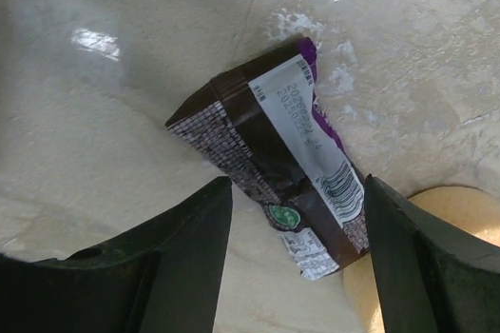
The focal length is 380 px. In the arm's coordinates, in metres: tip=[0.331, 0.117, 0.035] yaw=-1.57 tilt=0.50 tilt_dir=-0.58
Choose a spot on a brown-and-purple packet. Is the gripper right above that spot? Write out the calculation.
Brown-and-purple packet: at (256, 120)
Going straight down, the gripper lands at: (296, 181)
Error right in the image ≈ -0.014 m
Error up in the image ≈ 0.029 m
Image right, in the arm's axes = (cos(yaw), sin(yaw)) = (cos(-1.57), sin(-1.57)) = (0.001, -1.000)
Image up, in the arm's axes = (-sin(yaw), cos(yaw)) = (1.000, 0.001)
Move = error right × image right + error up × image up = -0.014 × (0.001, -1.000) + 0.029 × (1.000, 0.001) = (0.029, 0.014) m
New position = tip + move = (0.331, 0.117) + (0.029, 0.014) = (0.360, 0.131) m
Length of the move = √(0.029² + 0.014²) = 0.032 m
Lined up (within 0.02 m)? 0.032 ≥ 0.02, so no
